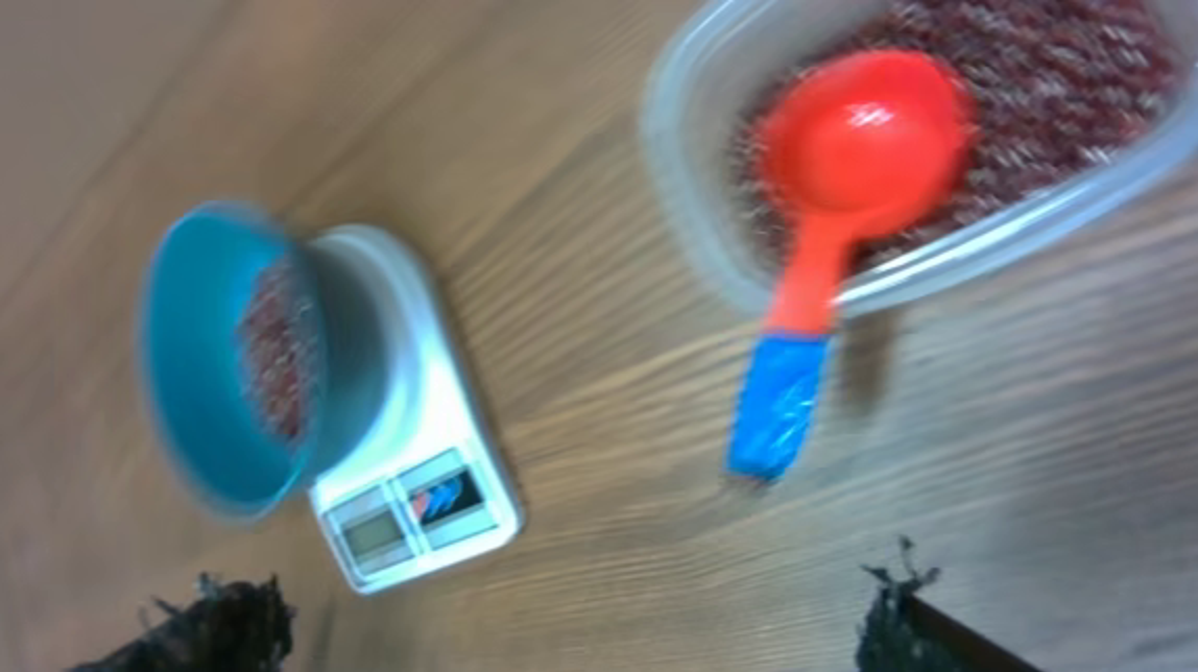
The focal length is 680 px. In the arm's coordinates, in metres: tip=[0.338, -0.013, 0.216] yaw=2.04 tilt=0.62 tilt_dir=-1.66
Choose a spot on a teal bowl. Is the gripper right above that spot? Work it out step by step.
Teal bowl: pixel (224, 243)
Going straight down, the gripper lands at: (860, 403)
Error right in the picture ≈ -0.341 m
Error up in the picture ≈ 0.075 m
Picture right, in the arm's axes = (cos(yaw), sin(yaw)) = (cos(2.04), sin(2.04)) = (-0.452, 0.892)
Picture up, in the arm's axes = (-sin(yaw), cos(yaw)) = (-0.892, -0.452)
Move = error right × picture right + error up × picture up = -0.341 × (-0.452, 0.892) + 0.075 × (-0.892, -0.452) = (0.087, -0.338) m
New position = tip + move = (0.338, -0.013) + (0.087, -0.338) = (0.425, -0.351) m
Length of the move = √(0.087² + (-0.338)²) = 0.349 m
Lined up (within 0.02 m)? 0.349 ≥ 0.02, so no
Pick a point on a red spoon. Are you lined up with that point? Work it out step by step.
Red spoon: pixel (869, 128)
Going straight down, the gripper lands at: (860, 403)
Error right in the picture ≈ 0.006 m
Error up in the picture ≈ 0.103 m
Picture right, in the arm's axes = (cos(yaw), sin(yaw)) = (cos(2.04), sin(2.04)) = (-0.452, 0.892)
Picture up, in the arm's axes = (-sin(yaw), cos(yaw)) = (-0.892, -0.452)
Move = error right × picture right + error up × picture up = 0.006 × (-0.452, 0.892) + 0.103 × (-0.892, -0.452) = (-0.095, -0.041) m
New position = tip + move = (0.338, -0.013) + (-0.095, -0.041) = (0.243, -0.054) m
Length of the move = √((-0.095)² + (-0.041)²) = 0.103 m
Lined up (within 0.02 m)? 0.103 ≥ 0.02, so no
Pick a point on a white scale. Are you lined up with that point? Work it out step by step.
White scale: pixel (414, 508)
Going straight down, the gripper lands at: (860, 403)
Error right in the picture ≈ -0.246 m
Error up in the picture ≈ -0.083 m
Picture right, in the arm's axes = (cos(yaw), sin(yaw)) = (cos(2.04), sin(2.04)) = (-0.452, 0.892)
Picture up, in the arm's axes = (-sin(yaw), cos(yaw)) = (-0.892, -0.452)
Move = error right × picture right + error up × picture up = -0.246 × (-0.452, 0.892) + (-0.083) × (-0.892, -0.452) = (0.185, -0.182) m
New position = tip + move = (0.338, -0.013) + (0.185, -0.182) = (0.523, -0.195) m
Length of the move = √(0.185² + (-0.182)²) = 0.260 m
Lined up (within 0.02 m)? 0.260 ≥ 0.02, so no
